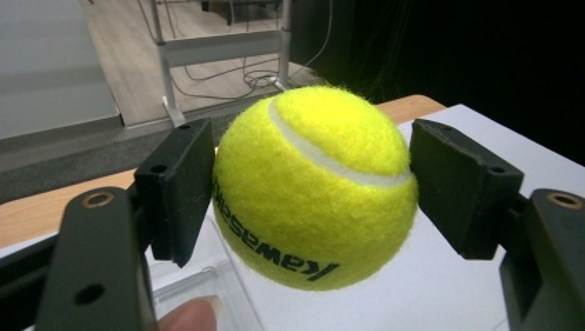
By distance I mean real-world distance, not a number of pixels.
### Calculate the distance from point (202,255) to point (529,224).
Approximately 293 mm.

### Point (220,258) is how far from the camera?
Approximately 309 mm.

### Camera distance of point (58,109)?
Approximately 1474 mm.

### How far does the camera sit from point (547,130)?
Approximately 1048 mm.

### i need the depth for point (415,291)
Approximately 298 mm.

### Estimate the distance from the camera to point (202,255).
Approximately 309 mm.

